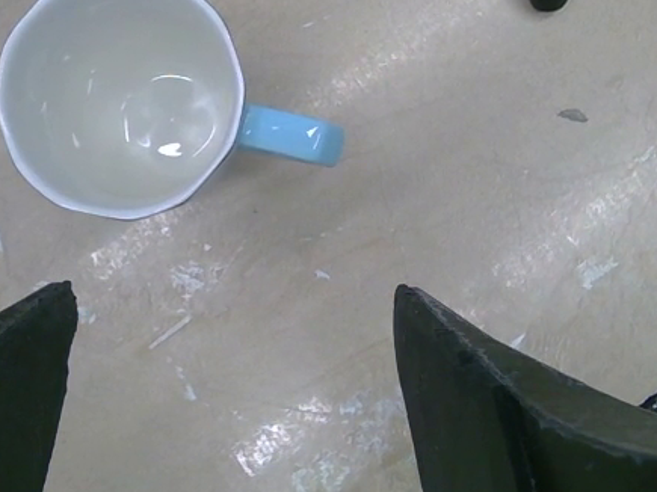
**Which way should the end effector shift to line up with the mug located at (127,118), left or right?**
left

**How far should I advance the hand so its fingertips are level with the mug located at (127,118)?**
around 156 mm

